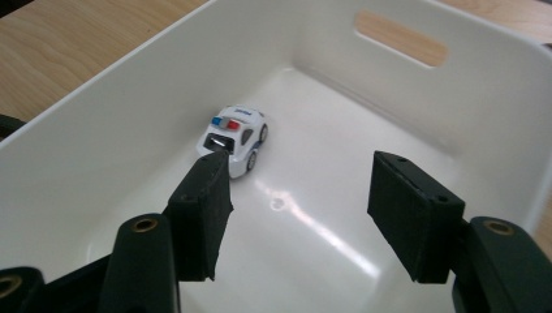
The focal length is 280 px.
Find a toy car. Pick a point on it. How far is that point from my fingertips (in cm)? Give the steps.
Where the fingertips would meet: pixel (297, 177), depth ≈ 11.2 cm
Toy car: pixel (234, 140), depth ≈ 20.4 cm
Ahead = object depth - fingertip depth = 20.4 - 11.2 = 9.2 cm
Right of the fingertips ≈ -3.8 cm
Down from the fingertips ≈ -2.0 cm
Distance = sqrt(ahead^2 + right^2 + down^2) = sqrt(9.2^2 + (-3.8)^2 + (-2.0)^2) = 10.2 cm
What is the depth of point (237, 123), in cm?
20.7
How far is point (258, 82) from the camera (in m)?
0.255
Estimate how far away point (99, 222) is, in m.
0.206
